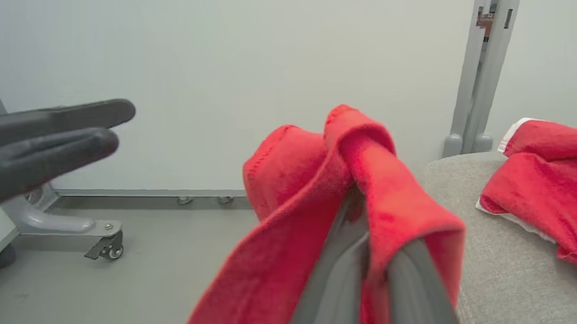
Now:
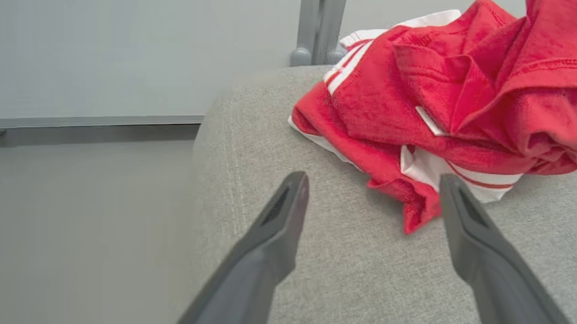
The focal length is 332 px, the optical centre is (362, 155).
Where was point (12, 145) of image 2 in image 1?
[238, 209]
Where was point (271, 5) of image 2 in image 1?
[432, 102]
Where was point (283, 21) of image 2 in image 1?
[441, 114]
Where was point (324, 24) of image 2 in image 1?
[474, 114]
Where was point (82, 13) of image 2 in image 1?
[302, 118]
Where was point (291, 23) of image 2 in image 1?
[447, 115]
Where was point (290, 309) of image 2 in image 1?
out of view
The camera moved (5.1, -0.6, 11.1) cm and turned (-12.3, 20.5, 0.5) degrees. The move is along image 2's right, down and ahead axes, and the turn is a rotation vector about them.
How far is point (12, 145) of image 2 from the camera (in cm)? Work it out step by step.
Same point in image 1: (238, 209)
Lens distortion: too large to triangulate
Depth by eye ≈ 57.6 cm
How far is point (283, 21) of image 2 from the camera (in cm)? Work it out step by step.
Same point in image 1: (441, 114)
Lens distortion: small
Corrected for the turn = (441, 114) rotated by (12.3, -20.5, -0.5) degrees = (320, 39)
Shift in x = 320 - 283 = 37 px
Pixels from centre = 320 - 362 = -42 px
Depth = (focal length · move right - pixels from centre · move ahead) / shift = (332 · 5.1 - (-42) · 11.1) / 37 = (1693.2 - (-466.2)) / 37 = 2159.4 / 37 = 58.4 cm
